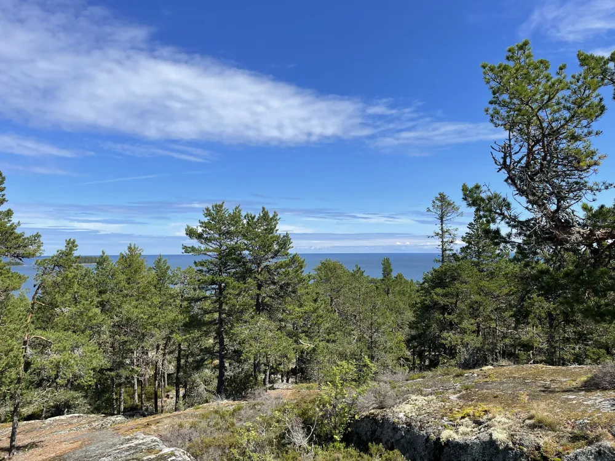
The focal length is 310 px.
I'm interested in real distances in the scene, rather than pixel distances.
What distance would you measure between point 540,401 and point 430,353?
22.9 meters

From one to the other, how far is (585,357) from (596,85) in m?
16.1

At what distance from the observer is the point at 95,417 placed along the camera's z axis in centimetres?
1903

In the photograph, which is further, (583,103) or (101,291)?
(101,291)

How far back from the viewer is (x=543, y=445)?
15.8 ft

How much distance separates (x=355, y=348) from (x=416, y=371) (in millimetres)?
14761

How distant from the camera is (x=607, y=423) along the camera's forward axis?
4.80m

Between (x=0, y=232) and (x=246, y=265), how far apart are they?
13.1 meters

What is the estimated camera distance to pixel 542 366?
936 centimetres

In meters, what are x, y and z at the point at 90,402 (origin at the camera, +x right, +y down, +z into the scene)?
(-19.39, 15.33, 27.31)

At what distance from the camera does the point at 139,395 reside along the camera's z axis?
34.2 metres

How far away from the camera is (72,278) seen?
1769cm

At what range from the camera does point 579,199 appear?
330 inches

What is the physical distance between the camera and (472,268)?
2134 centimetres

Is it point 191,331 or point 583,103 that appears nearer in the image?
point 583,103

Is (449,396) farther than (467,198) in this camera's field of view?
No

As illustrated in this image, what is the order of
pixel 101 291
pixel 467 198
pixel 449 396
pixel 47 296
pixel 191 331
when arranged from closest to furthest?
1. pixel 449 396
2. pixel 467 198
3. pixel 47 296
4. pixel 191 331
5. pixel 101 291

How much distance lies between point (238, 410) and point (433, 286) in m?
17.9

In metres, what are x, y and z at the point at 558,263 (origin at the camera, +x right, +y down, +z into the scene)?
(8.16, 1.07, 9.97)

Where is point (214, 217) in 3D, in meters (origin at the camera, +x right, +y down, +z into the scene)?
(-6.24, -0.84, 20.50)

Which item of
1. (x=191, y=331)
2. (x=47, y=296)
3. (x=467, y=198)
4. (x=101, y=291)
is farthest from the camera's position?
(x=101, y=291)

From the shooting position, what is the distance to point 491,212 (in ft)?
30.5

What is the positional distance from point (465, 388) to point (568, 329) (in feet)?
48.6
